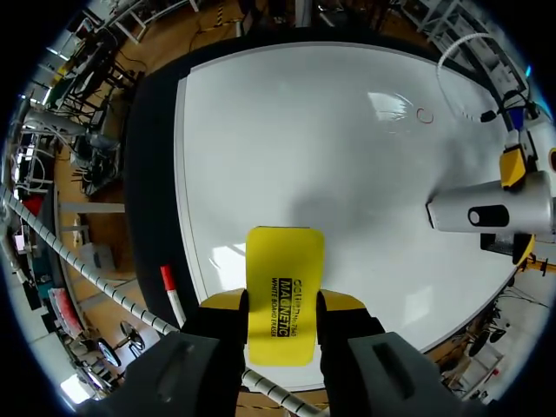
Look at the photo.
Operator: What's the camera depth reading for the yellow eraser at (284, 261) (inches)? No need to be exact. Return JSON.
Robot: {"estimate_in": 4}
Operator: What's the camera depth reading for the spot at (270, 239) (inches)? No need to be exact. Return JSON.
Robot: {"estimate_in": 4}
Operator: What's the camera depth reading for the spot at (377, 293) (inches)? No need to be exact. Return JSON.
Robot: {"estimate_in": 8}
